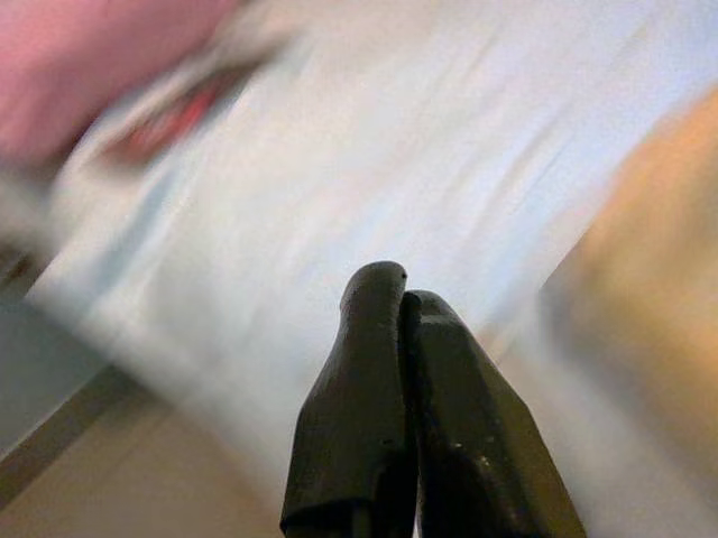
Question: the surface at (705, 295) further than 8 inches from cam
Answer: no

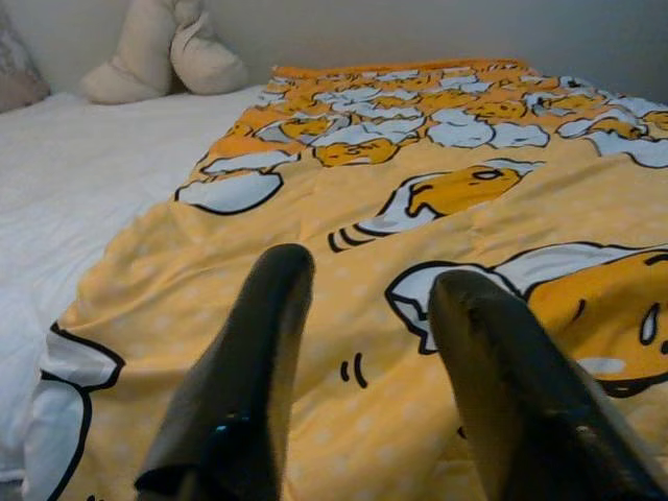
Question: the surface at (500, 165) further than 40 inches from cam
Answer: no

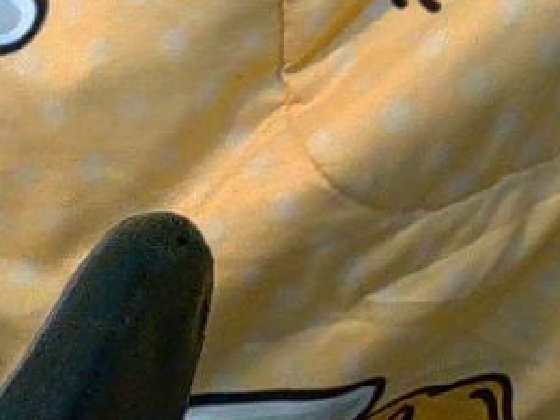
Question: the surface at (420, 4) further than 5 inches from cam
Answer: yes

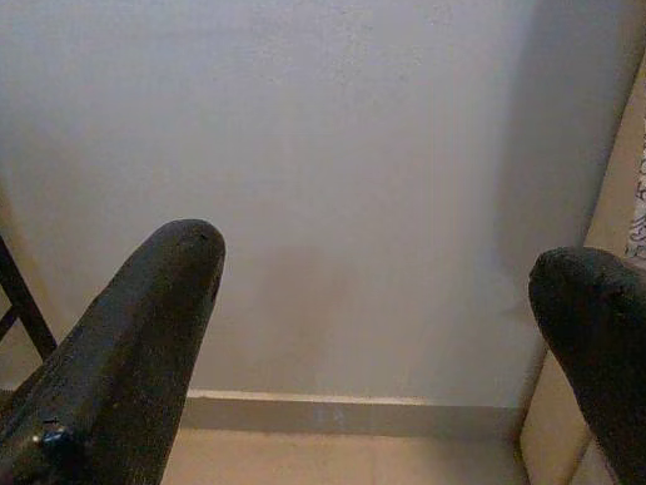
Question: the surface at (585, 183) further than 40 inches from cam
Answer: no

